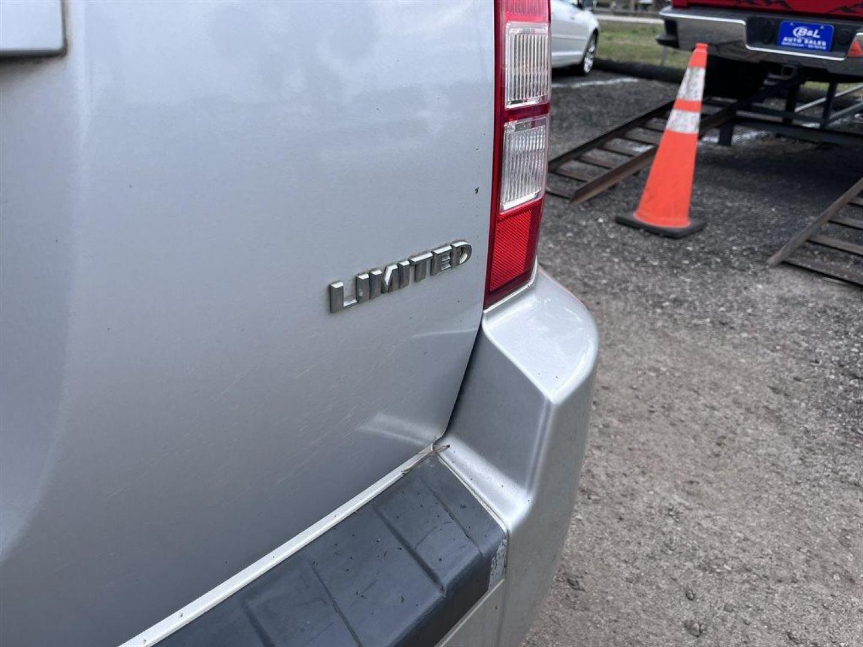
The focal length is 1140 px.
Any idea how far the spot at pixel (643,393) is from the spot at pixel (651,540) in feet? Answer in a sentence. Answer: The 3D distance between the spot at pixel (643,393) and the spot at pixel (651,540) comes to 1.8 ft.
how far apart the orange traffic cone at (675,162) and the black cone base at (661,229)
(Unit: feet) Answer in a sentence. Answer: The real-world distance between the orange traffic cone at (675,162) and the black cone base at (661,229) is approximately 0.8 ft.
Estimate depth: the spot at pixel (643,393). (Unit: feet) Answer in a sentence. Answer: The estimated depth of the spot at pixel (643,393) from the camera is 10.8 ft.
